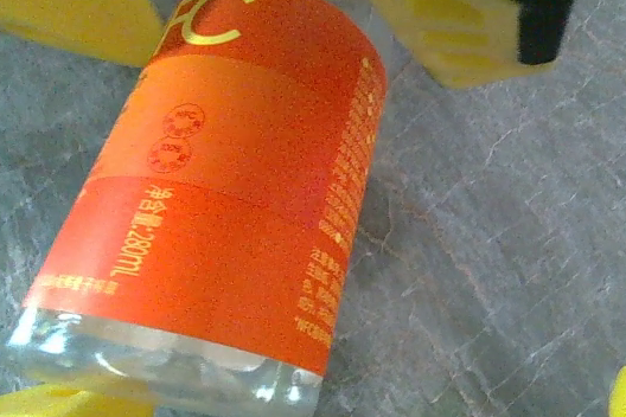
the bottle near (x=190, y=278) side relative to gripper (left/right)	Left.
